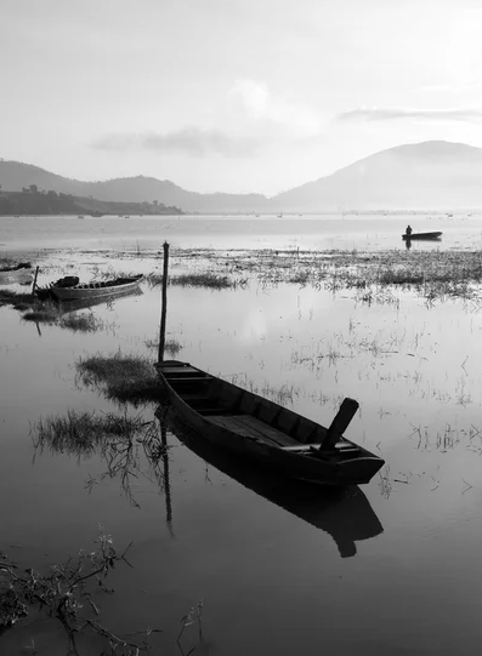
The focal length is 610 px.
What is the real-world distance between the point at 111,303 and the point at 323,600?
2192 cm

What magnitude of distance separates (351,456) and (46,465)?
513 centimetres

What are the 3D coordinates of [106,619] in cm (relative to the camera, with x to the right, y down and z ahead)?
(-142, 308, 643)

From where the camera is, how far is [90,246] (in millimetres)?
71813

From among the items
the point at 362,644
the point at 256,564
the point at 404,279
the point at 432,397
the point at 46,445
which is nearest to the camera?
the point at 362,644

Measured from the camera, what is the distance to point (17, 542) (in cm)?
783

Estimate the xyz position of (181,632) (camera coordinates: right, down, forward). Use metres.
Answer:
(-0.61, 3.13, 6.27)

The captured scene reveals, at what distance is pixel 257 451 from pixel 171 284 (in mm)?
25186

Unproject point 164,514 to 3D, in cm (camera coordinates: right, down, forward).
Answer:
(-111, 270, 880)

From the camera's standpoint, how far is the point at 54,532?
8135 mm

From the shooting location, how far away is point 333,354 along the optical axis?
702 inches

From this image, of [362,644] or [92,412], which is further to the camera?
[92,412]

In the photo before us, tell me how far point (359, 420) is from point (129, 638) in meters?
7.40

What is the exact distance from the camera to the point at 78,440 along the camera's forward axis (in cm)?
1122

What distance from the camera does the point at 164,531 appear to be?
8322mm

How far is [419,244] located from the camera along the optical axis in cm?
7447

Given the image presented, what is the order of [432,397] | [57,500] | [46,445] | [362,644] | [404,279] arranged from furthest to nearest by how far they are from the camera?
1. [404,279]
2. [432,397]
3. [46,445]
4. [57,500]
5. [362,644]

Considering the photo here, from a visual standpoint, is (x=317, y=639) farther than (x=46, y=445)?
No

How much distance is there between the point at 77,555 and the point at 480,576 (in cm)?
491

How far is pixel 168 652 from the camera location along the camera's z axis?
19.7 ft

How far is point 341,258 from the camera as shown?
50.1 m

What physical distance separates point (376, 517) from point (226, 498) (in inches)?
89.0

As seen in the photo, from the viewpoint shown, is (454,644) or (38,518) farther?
(38,518)
